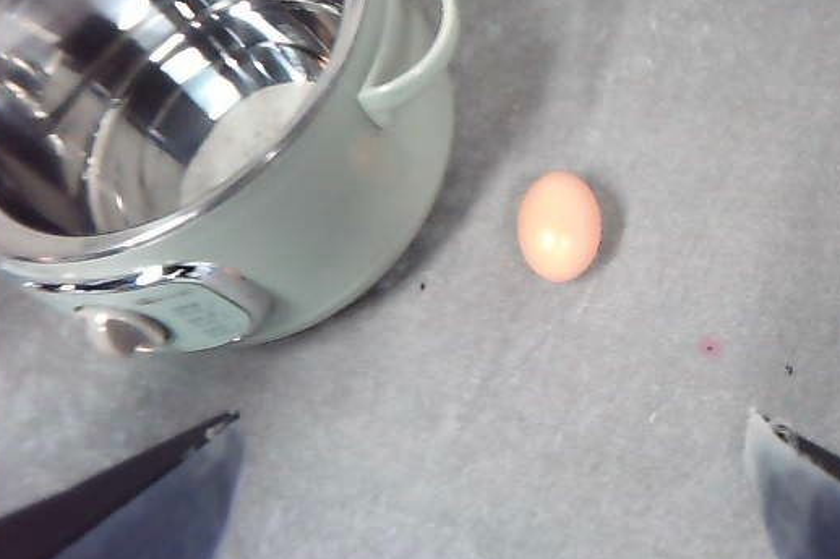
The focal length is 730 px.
Query: Check whether the width of the egg is under 7.7 cm. (yes/no)
Result: yes
Query: depth from camera for the egg
Result: 35.8 cm
